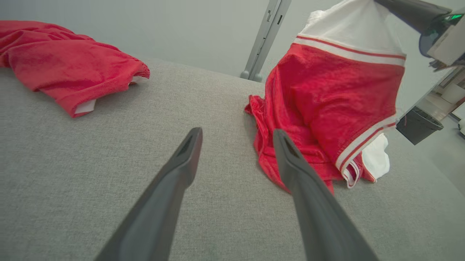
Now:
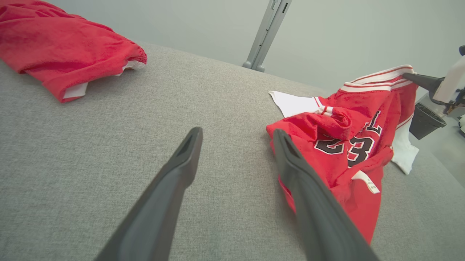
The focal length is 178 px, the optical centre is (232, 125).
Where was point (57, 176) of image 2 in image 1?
[71, 185]
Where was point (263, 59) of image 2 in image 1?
[261, 67]
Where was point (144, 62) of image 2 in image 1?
[147, 77]
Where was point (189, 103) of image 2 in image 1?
[189, 115]
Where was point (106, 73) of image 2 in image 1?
[113, 90]
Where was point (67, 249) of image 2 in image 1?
[81, 250]
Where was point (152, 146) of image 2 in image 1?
[155, 156]
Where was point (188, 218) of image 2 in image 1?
[189, 221]
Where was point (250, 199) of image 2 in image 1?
[245, 204]
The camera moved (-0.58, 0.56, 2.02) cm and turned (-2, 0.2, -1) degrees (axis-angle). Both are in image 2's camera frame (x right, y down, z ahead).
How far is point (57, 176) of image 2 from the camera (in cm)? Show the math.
Match in image 1: (71, 185)
Lens distortion: too large to triangulate
Depth by eye ≈ 15.3 cm
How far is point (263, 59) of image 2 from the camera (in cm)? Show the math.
Match in image 1: (261, 67)
Lens distortion: small
Without the rotation = (261, 67) rotated by (2, -0.2, 1) degrees = (262, 61)
Shift in y = 61 - 59 = 2 px, too small to triangulate
Depth by eye ≈ 82.4 cm
